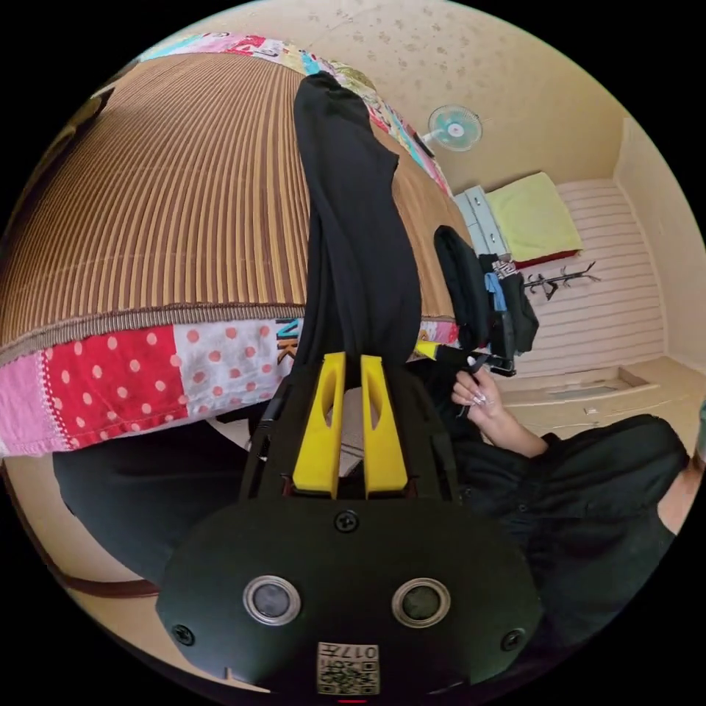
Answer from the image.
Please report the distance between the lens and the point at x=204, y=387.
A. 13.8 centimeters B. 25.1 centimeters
A
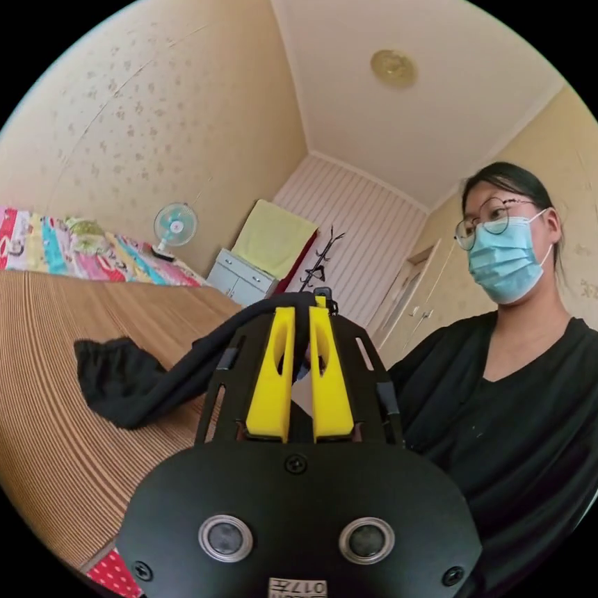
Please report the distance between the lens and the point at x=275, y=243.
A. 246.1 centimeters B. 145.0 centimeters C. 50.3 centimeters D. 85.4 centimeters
A
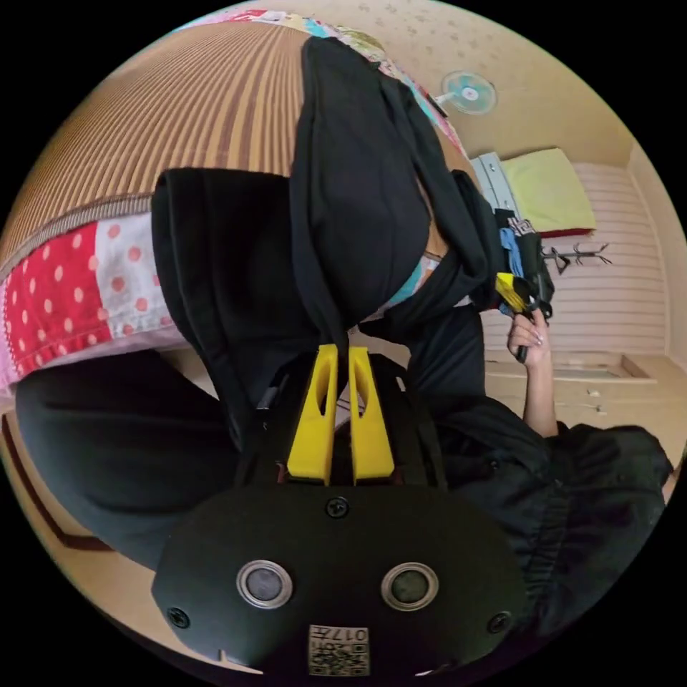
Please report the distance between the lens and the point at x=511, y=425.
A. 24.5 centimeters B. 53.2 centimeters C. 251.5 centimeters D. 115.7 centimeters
A
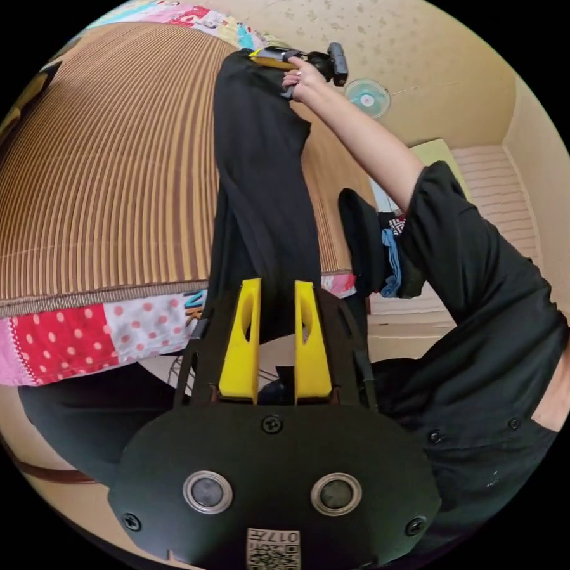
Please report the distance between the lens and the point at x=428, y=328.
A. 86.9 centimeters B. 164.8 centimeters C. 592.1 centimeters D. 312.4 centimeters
B
